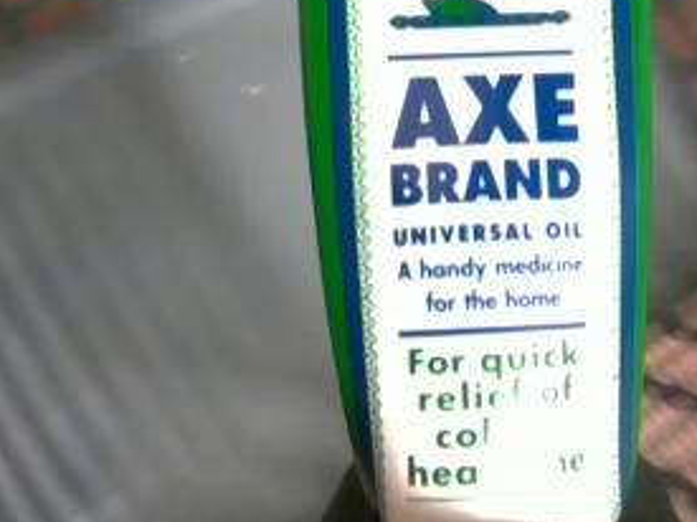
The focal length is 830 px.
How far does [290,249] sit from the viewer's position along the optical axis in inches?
13.84

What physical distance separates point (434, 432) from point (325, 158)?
0.024 meters

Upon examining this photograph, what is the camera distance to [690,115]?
1.216 feet

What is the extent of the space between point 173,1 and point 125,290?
11.7 centimetres

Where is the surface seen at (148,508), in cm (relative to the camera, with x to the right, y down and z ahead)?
(-7.5, 9.5, 33.8)

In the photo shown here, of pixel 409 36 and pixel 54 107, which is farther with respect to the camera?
pixel 54 107

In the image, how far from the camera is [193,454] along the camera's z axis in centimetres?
34.2

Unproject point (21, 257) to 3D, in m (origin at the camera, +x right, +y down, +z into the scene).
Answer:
(-0.122, -0.002, 0.339)

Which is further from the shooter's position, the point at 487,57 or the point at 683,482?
the point at 683,482

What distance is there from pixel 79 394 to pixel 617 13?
12.17 inches

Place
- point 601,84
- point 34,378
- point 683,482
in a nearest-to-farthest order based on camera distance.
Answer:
point 601,84
point 683,482
point 34,378

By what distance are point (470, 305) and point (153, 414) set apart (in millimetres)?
293

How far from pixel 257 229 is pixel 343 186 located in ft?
0.937

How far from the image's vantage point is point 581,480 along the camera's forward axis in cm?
6.5

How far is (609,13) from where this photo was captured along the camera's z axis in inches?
2.47

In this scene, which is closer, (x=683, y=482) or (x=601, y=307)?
(x=601, y=307)

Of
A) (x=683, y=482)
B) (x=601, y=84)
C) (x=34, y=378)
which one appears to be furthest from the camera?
(x=34, y=378)

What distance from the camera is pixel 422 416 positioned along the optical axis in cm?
6.7

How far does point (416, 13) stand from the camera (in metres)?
0.065

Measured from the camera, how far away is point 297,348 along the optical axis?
0.350m

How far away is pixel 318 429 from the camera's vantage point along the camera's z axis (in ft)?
1.142

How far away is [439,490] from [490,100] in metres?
0.031

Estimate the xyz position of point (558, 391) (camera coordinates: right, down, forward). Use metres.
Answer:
(0.017, 0.011, 0.065)
